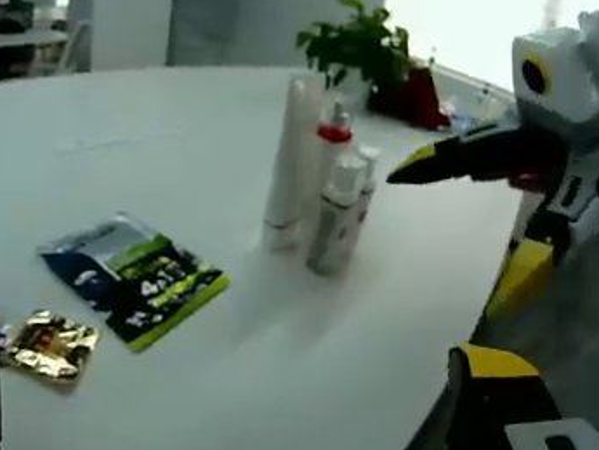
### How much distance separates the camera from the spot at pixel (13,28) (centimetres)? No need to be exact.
188 centimeters.

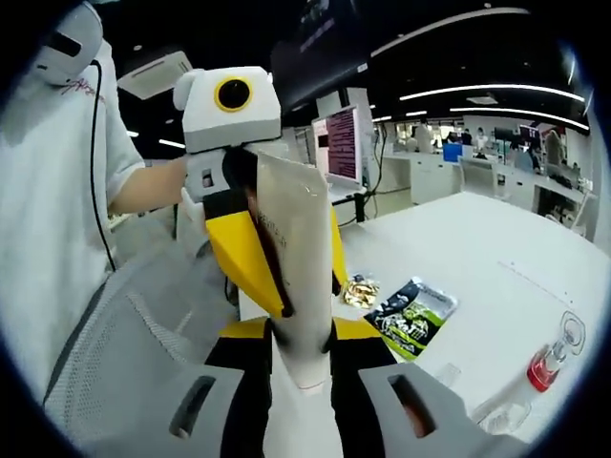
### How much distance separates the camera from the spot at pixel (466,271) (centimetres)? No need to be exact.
33 centimeters.

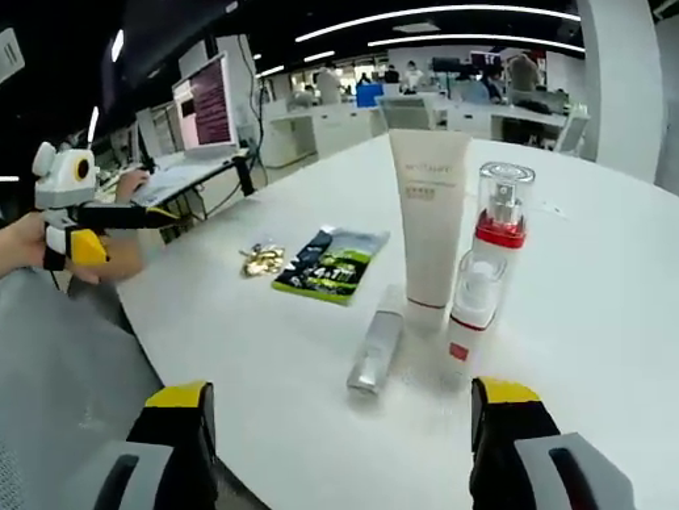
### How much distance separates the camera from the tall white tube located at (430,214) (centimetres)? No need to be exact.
20 centimeters.

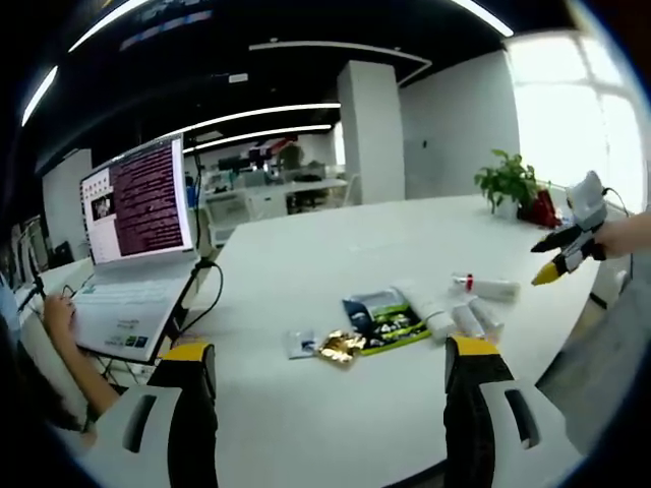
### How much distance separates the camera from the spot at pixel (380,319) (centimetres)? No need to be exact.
36 centimeters.

